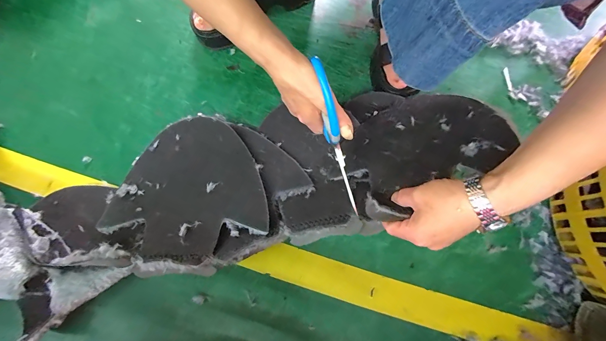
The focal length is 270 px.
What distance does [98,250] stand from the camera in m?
0.334

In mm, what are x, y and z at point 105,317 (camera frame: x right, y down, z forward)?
(-272, 202, 378)

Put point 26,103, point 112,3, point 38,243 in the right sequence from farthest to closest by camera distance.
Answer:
point 112,3 → point 26,103 → point 38,243

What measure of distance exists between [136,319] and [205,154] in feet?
0.807

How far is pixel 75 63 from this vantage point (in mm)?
473

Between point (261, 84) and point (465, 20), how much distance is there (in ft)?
1.130

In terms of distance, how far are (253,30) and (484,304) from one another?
0.459 metres

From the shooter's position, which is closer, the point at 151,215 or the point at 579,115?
the point at 579,115

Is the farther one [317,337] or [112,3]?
[112,3]

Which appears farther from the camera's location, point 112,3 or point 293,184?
point 112,3

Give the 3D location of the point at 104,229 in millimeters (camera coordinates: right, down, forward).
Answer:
(-266, 79, 368)

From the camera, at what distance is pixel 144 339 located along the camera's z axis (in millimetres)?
370

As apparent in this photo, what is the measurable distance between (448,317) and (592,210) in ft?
0.730

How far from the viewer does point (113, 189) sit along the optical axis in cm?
40.0

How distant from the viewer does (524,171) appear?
0.727ft

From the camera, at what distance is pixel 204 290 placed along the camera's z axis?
1.252ft

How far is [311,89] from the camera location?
28.7 centimetres

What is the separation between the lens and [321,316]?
38.5 cm

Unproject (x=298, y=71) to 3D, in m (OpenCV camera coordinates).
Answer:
(-0.005, -0.101, 0.281)

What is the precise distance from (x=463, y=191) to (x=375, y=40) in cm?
33.9

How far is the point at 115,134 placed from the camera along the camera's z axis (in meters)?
0.436

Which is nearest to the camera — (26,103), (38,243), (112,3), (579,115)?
(579,115)

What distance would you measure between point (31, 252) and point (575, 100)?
569mm
